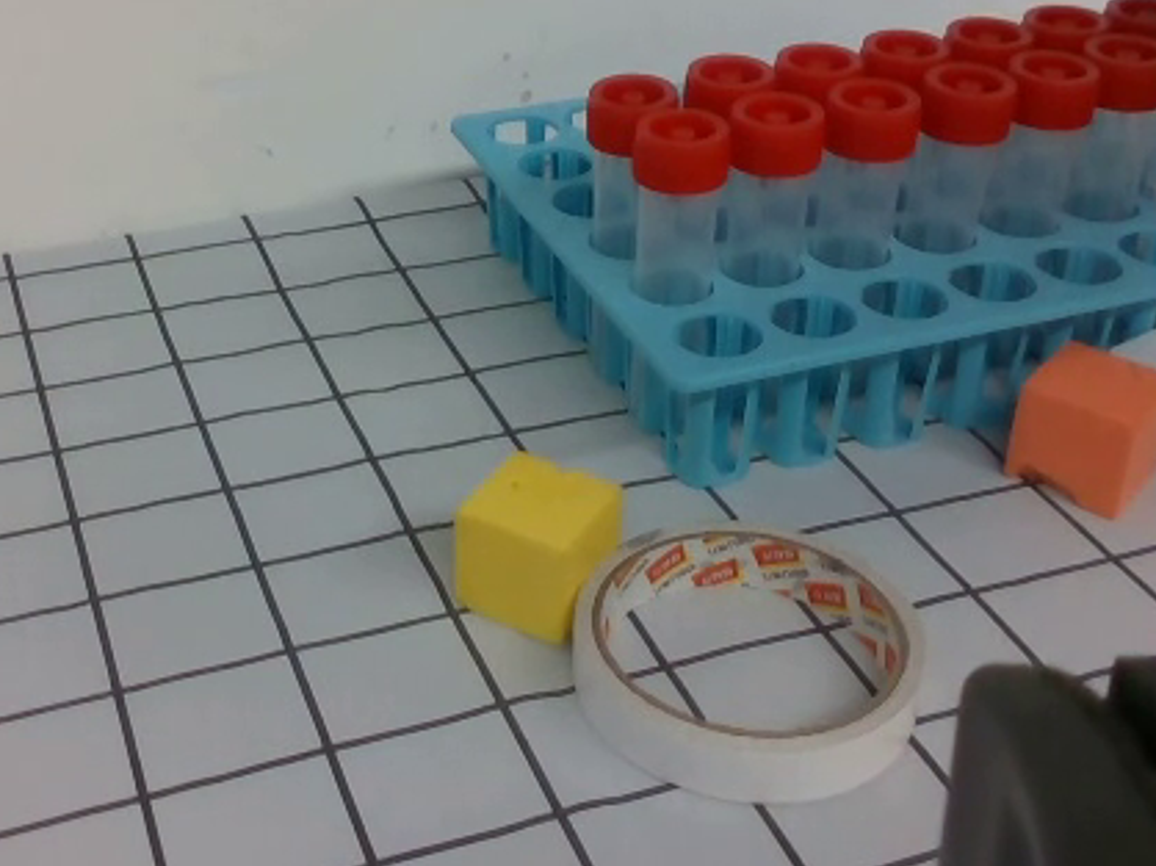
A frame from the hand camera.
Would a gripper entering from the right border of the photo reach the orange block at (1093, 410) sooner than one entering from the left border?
yes

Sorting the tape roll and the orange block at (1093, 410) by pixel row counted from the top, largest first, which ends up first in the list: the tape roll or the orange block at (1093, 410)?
the tape roll

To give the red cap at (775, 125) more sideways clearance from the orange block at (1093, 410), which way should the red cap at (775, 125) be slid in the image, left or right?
left

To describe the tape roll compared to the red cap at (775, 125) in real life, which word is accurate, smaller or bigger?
bigger

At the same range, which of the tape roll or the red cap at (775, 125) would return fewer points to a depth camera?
the red cap

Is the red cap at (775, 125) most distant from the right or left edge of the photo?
left

